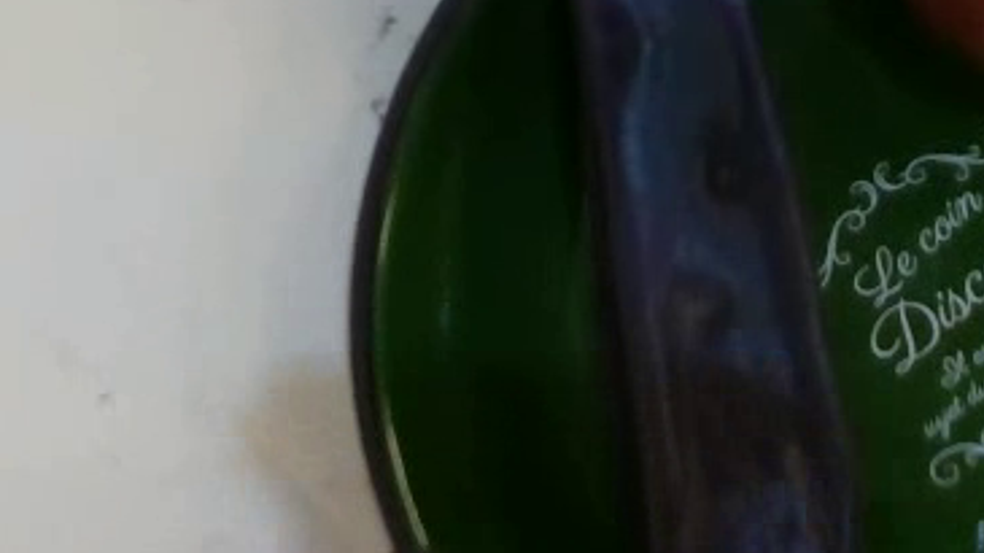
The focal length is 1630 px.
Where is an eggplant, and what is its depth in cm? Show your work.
Location: (748, 484)
Endpoints: (600, 224), (797, 192)
Span in the image = √((797 - 600)² + (224 - 192)²) = 200 px
Real span ≈ 3.5 cm
Distance from the camera = focal length × real span / span in the image = 1630 × 3.5 / 200 = 28.5 cm
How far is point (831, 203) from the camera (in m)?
0.33
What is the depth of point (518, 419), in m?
0.32
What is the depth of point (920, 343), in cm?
31.9
